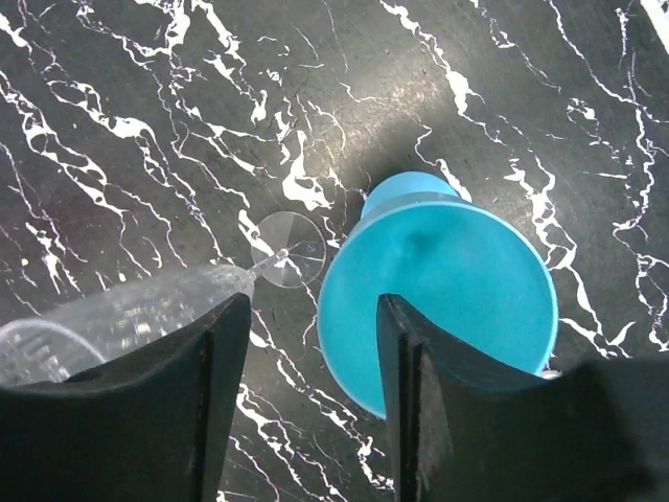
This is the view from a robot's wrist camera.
If I'm looking through this camera, how far away is the spot at x=318, y=169?
A) 43.8 cm
B) 29.6 cm
B

If I'm looking through this camera, how far away is the spot at x=648, y=352?
A) 30.2 cm
B) 14.2 cm
A

If I'm looking through this camera, how far away is the spot at x=31, y=250?
A) 56.9 cm
B) 34.5 cm
B

If I'm looking through this camera, how far away is the spot at x=529, y=58?
A) 25.9 cm
B) 16.7 cm
A

If I'm looking through this camera, how far away is the spot at x=32, y=306?
A) 36.1 cm
B) 74.7 cm
A

If I'm looking through this camera, how far away is the spot at x=19, y=218?
A) 47.9 cm
B) 33.8 cm
C) 23.9 cm
B

How far off is the spot at x=414, y=18 from whoever took this picture?
A) 26.1 cm
B) 12.0 cm
C) 56.8 cm
D) 5.5 cm
A

